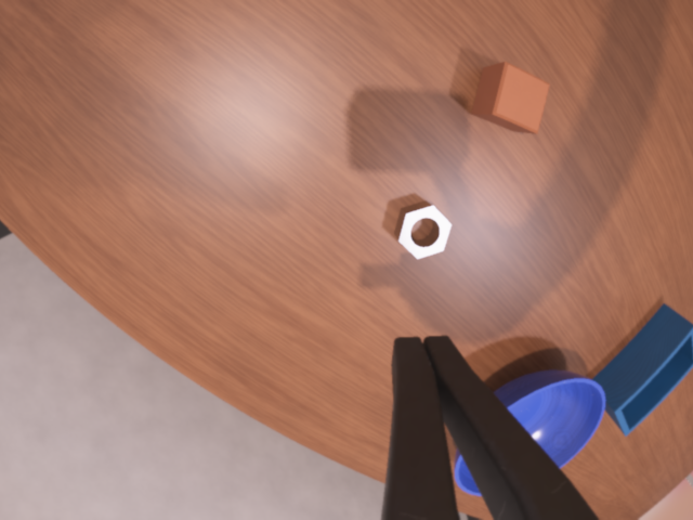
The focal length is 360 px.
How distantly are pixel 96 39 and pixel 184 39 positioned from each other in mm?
57

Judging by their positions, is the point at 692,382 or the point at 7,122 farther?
the point at 692,382

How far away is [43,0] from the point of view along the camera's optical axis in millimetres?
124

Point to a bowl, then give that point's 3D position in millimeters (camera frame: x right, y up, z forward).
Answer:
(548, 415), at (178, -135, 262)

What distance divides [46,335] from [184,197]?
0.500m

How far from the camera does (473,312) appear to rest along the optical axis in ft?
0.732

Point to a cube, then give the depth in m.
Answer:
(510, 98), 0.149 m

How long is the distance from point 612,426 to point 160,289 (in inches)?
18.10

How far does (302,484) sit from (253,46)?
732 millimetres

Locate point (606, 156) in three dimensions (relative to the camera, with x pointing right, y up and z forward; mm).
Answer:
(174, 68, 191)

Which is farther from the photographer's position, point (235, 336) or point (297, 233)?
point (235, 336)

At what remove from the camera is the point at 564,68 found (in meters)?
0.169

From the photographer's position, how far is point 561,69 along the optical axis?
170 mm

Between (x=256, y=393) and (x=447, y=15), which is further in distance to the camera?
(x=256, y=393)

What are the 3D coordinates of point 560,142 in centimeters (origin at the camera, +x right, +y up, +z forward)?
(13.1, 7.1, 18.6)

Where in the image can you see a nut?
[432, 238]

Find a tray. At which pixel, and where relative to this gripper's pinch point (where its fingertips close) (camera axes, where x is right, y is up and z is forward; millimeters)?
[645, 365], offset (233, -60, 114)

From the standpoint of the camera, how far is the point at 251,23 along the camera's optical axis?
15.2cm

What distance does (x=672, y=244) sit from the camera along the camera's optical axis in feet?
0.726

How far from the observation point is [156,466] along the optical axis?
0.436 m

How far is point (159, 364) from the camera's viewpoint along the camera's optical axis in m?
0.605
